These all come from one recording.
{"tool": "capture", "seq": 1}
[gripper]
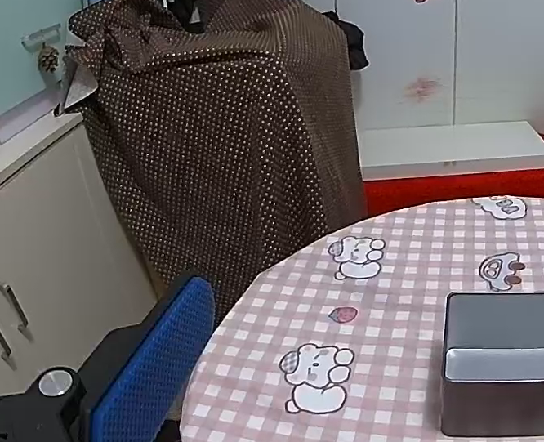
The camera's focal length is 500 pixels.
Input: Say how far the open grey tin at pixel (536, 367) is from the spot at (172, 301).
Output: roughly 36.4 cm
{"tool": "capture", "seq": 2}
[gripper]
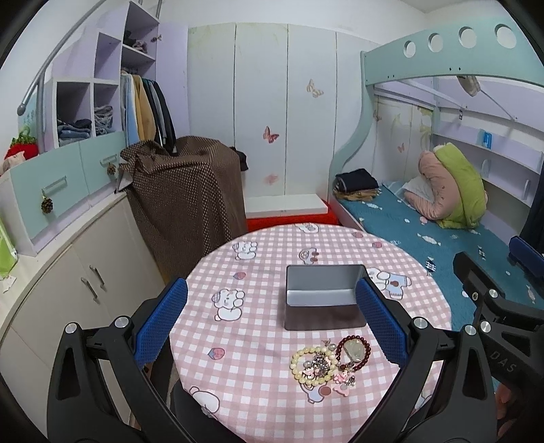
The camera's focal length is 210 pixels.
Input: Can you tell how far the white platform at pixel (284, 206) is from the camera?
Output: roughly 153.5 cm
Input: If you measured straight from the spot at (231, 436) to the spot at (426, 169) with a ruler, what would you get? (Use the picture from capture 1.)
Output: roughly 121.3 cm
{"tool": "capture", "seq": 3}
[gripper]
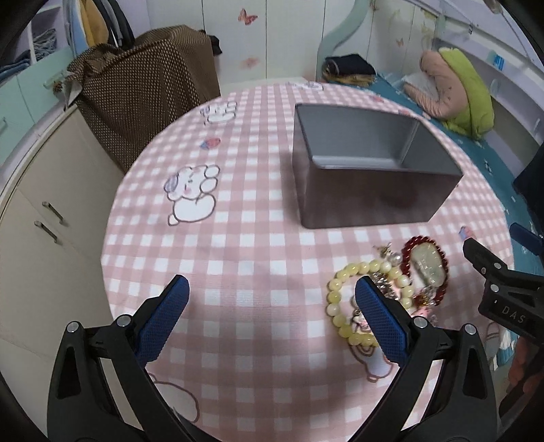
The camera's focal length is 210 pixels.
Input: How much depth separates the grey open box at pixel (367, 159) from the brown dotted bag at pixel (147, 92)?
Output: roughly 30.9 cm
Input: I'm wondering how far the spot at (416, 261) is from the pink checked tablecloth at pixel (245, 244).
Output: roughly 15.0 cm
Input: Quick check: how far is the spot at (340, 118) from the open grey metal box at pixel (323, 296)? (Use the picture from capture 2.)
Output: roughly 152.9 cm
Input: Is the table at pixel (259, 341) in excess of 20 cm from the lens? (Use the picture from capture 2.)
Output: yes
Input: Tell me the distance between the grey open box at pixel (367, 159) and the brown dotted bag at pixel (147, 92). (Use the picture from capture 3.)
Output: roughly 73.7 cm
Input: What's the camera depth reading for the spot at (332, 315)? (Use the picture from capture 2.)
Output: roughly 28.6 cm
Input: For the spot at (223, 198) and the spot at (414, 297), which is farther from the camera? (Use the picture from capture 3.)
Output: the spot at (223, 198)
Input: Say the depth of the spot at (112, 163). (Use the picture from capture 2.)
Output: roughly 77.0 cm
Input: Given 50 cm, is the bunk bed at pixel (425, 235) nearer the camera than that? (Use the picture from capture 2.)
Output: no
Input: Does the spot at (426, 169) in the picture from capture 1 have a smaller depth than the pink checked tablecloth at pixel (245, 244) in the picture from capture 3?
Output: no
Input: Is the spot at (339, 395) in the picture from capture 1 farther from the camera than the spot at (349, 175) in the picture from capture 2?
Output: no
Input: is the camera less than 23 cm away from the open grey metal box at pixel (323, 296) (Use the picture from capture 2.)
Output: no
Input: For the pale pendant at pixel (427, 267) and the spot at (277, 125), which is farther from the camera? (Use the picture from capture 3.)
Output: the spot at (277, 125)
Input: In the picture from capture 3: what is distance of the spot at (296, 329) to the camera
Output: roughly 12.8 cm
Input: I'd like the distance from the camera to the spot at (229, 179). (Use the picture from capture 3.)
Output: roughly 21.0 cm
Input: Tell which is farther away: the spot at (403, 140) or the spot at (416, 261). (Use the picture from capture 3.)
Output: the spot at (403, 140)
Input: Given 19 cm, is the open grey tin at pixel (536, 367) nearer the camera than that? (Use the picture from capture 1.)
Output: no
